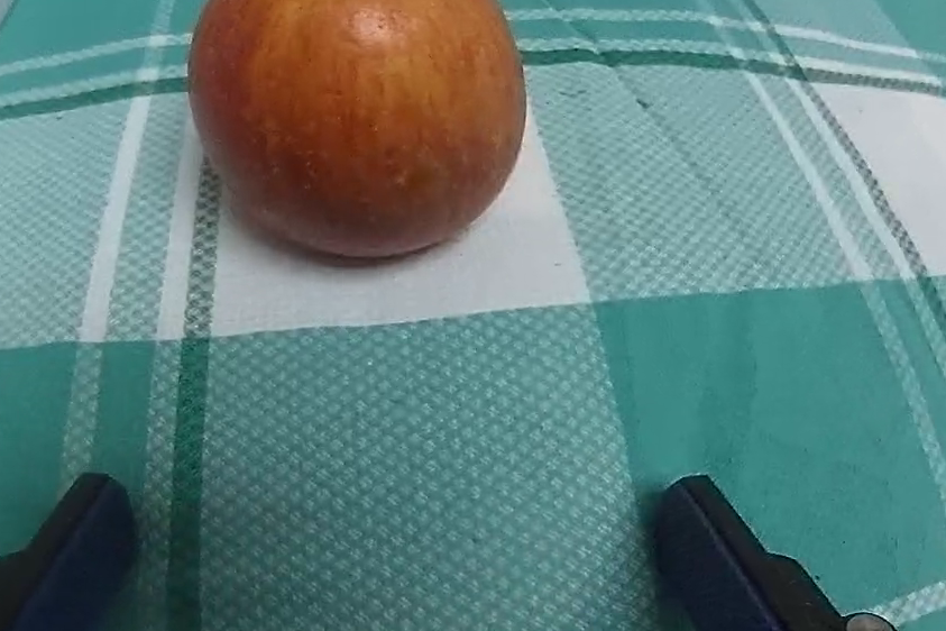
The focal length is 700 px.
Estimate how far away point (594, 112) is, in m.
0.167
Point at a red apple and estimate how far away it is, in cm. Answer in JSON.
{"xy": [355, 67], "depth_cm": 10.6}
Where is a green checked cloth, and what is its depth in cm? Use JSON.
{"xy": [835, 128], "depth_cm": 16.8}
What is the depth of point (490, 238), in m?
0.146
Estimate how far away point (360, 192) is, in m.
0.117
